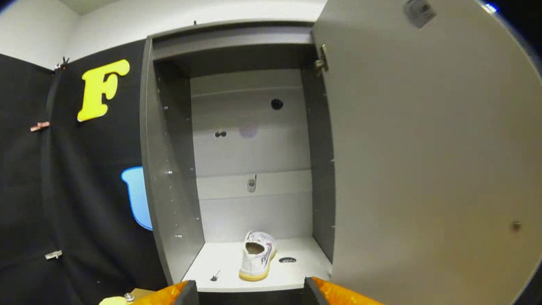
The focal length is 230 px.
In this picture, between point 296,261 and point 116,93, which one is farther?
point 116,93

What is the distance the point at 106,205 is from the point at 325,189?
0.829 meters

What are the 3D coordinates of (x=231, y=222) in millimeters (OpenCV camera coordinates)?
(-120, 243, 648)

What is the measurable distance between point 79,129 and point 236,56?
79.9 cm

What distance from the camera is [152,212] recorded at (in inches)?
14.41

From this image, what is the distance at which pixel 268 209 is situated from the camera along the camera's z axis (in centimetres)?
65.6

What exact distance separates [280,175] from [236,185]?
135mm

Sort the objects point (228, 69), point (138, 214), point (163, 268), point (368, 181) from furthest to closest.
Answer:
point (138, 214)
point (228, 69)
point (163, 268)
point (368, 181)

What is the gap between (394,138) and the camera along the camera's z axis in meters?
0.230

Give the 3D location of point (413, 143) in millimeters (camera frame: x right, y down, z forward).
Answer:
(145, -17, 199)

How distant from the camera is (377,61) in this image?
0.781 feet

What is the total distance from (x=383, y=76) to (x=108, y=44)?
1277mm

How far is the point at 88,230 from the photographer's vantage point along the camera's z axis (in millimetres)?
677

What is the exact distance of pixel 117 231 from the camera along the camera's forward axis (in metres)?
0.704

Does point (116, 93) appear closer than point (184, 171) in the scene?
No

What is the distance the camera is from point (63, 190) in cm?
67.2

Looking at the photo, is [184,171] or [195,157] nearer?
[184,171]

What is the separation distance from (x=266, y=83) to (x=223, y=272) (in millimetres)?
623

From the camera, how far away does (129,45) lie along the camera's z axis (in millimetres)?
814

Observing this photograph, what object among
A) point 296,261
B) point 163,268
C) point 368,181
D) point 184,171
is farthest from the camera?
point 184,171

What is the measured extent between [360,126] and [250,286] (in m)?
0.380

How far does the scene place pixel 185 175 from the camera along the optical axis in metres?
0.559

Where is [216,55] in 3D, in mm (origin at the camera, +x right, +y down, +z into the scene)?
(-120, -266, 476)
